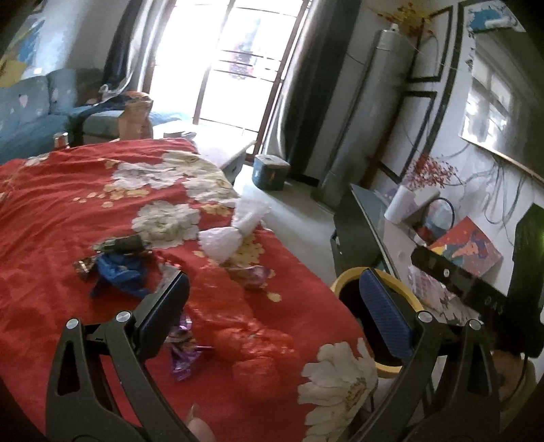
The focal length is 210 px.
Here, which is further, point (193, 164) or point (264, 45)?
point (264, 45)

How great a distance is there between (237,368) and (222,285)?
0.284 feet

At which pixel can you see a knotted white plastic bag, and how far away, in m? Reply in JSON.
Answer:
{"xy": [234, 232], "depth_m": 0.279}

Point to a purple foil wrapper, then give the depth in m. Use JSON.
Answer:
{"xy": [184, 350], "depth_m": 0.150}

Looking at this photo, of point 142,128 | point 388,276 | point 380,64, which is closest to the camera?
point 388,276

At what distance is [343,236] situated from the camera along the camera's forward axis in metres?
1.174

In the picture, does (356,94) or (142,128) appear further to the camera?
(356,94)

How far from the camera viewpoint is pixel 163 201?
329 mm

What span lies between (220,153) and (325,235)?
3.021 feet

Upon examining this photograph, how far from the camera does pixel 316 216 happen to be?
1.706m

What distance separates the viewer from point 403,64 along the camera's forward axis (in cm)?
119.4

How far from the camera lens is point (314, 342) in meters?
0.198

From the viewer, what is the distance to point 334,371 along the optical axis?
173 mm

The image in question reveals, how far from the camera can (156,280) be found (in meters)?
0.211

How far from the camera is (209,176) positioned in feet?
1.500

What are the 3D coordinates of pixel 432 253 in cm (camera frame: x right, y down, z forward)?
(13.0, 3.0, 13.2)

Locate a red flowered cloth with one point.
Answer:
[68, 211]

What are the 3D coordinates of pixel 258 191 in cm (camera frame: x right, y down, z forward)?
(-11.8, -21.4, 178.4)

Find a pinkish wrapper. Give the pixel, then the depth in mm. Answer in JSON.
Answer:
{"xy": [252, 275], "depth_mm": 239}

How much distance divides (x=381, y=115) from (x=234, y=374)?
6.275 feet

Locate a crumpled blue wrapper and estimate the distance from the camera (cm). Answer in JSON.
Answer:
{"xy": [119, 275], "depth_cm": 16.0}

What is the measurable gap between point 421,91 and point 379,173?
0.861 metres
